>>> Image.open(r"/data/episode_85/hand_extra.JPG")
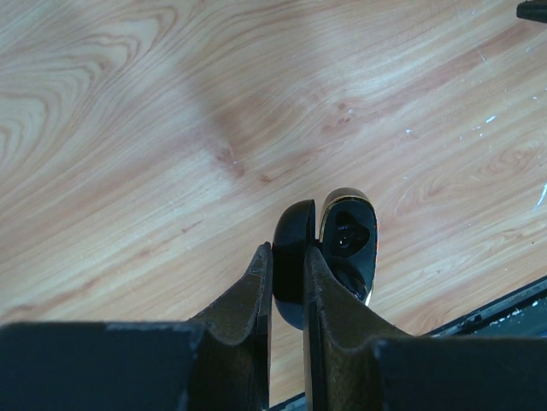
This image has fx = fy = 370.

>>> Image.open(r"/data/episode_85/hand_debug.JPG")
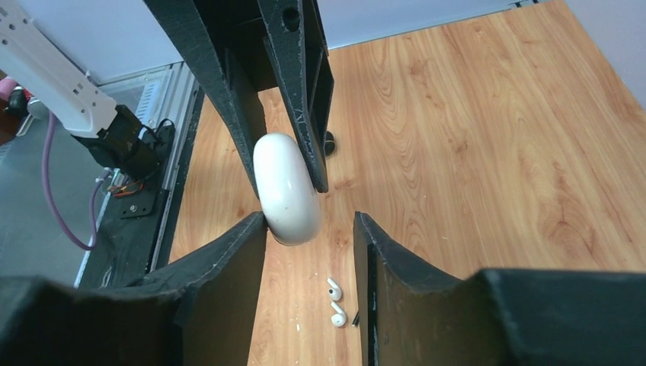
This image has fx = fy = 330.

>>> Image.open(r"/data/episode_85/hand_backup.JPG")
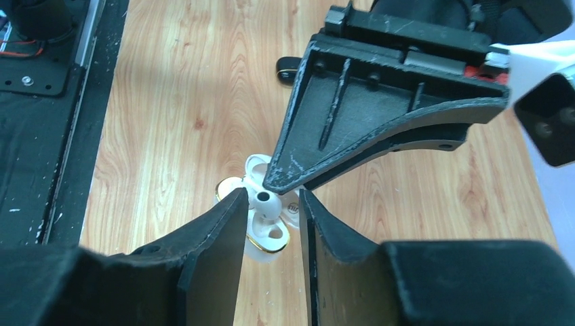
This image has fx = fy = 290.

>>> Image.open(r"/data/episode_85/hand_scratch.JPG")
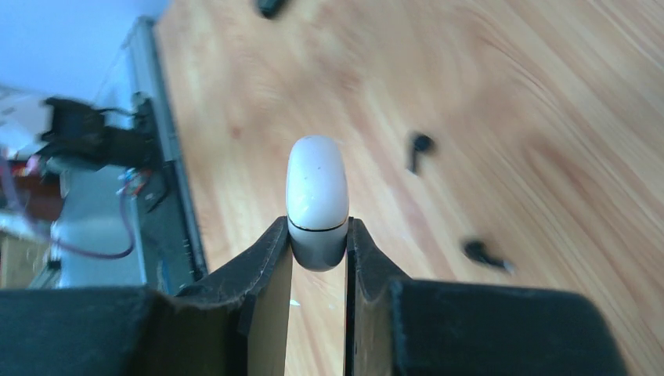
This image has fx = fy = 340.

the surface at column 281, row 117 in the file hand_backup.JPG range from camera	17.0 in
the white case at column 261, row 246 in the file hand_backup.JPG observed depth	6.1 in
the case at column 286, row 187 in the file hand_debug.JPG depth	5.4 in
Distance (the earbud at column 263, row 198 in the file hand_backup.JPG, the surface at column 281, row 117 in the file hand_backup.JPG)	11.1 in
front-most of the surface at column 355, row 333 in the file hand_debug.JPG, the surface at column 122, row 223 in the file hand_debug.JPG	the surface at column 355, row 333 in the file hand_debug.JPG
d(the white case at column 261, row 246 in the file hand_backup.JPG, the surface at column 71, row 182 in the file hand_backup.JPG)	11.7 in
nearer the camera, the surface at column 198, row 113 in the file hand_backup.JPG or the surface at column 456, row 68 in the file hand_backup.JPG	the surface at column 456, row 68 in the file hand_backup.JPG
